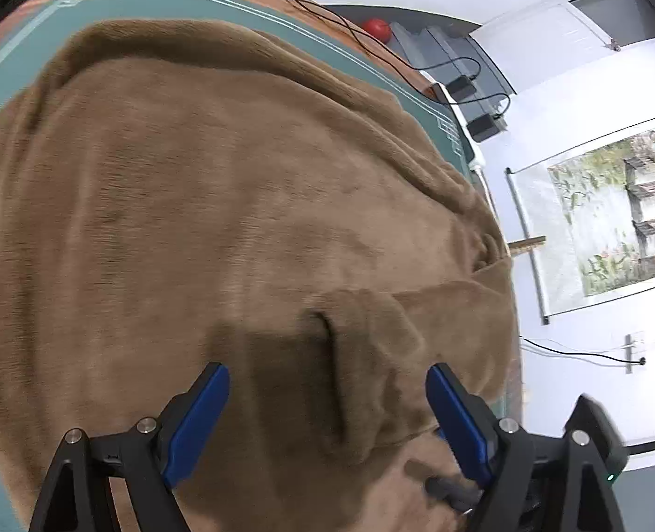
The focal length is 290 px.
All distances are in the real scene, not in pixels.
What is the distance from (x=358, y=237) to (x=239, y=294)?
3.86 inches

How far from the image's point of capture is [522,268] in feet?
3.666

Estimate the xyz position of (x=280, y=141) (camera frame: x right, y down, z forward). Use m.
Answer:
(-0.033, -0.088, 0.186)

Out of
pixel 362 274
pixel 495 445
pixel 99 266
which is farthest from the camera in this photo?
pixel 362 274

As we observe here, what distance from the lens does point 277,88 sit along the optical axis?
0.653 ft

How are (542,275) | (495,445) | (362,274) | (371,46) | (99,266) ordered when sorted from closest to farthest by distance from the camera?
1. (495,445)
2. (99,266)
3. (362,274)
4. (371,46)
5. (542,275)

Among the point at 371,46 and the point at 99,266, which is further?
the point at 371,46

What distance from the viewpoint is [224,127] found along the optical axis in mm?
163

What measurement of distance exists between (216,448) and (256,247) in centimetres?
11.2

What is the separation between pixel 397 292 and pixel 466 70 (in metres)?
1.798

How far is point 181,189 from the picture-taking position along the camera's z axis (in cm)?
13.8

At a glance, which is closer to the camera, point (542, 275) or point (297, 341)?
point (297, 341)

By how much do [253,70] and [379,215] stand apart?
16.3 cm

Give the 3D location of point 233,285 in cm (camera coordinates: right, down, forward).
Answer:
(-4.9, 1.0, 14.2)

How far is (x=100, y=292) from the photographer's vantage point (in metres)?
0.100

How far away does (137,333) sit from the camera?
10.9cm

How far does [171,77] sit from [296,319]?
0.613 ft

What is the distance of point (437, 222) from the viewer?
0.276m

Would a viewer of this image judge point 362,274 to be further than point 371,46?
No

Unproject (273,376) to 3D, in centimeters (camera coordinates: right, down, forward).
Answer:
(-3.0, 6.0, 14.6)

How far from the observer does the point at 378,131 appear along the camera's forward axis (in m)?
0.250

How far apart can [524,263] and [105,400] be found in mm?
1449

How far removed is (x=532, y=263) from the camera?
42.27 inches
